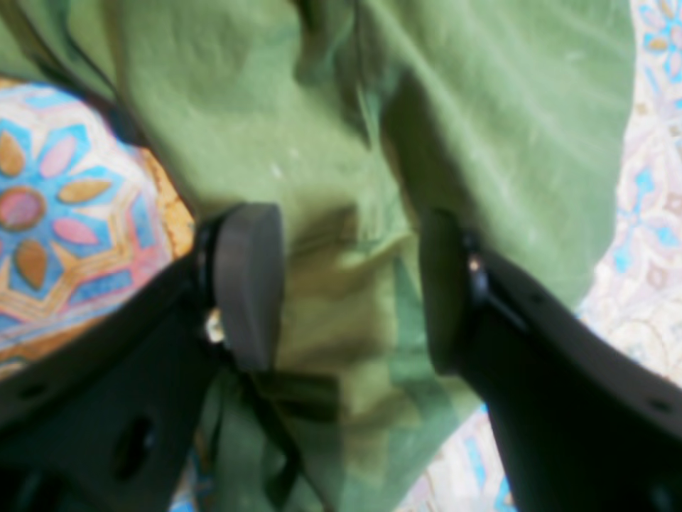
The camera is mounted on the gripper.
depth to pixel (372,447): 12.3cm.
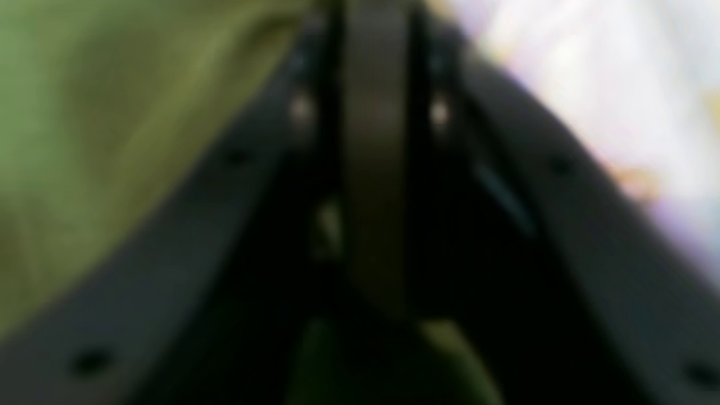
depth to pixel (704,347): 6.2cm.
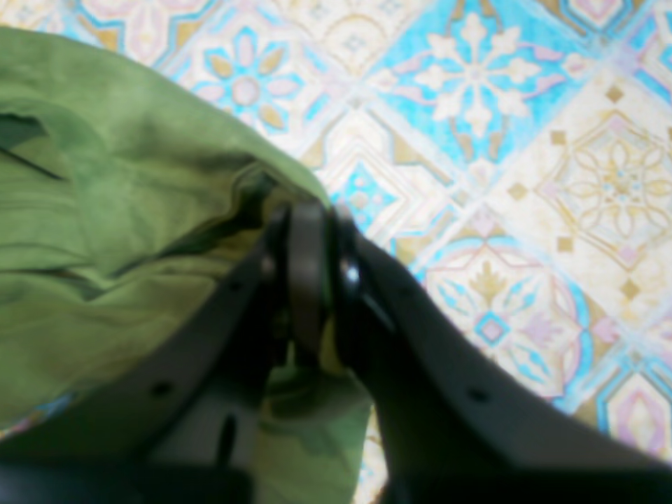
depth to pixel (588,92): 19.8cm.
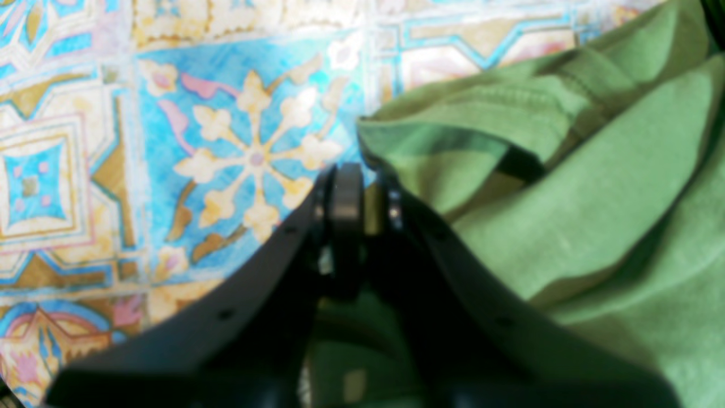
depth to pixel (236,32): 14.5cm.
